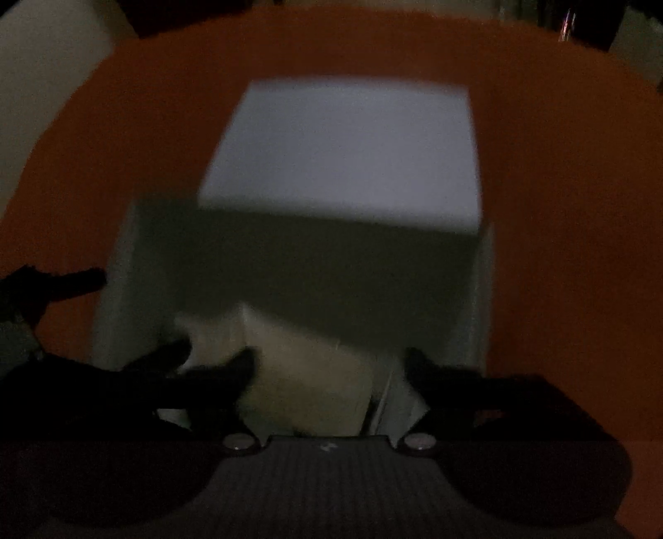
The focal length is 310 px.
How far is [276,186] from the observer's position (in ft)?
1.111

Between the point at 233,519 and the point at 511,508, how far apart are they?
0.044m

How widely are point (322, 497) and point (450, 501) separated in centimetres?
2.1

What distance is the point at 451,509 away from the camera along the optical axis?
1.46 inches

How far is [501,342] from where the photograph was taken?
0.306m

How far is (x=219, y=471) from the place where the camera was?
0.046 meters

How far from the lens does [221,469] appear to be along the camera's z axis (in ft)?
0.154

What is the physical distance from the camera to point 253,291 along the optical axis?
0.337 meters

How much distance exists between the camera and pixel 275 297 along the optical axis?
335 mm

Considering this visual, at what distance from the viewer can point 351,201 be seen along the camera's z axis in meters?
0.336

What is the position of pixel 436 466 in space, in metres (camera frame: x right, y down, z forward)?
(0.019, 0.034, 0.049)

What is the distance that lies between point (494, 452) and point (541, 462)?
0.036 feet

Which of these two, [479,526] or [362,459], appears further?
[362,459]

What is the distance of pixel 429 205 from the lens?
0.331m

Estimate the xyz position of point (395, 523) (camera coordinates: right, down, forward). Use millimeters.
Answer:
(9, 36, 36)

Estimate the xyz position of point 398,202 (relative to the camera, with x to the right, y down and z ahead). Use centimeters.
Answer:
(6.8, -9.6, 33.5)
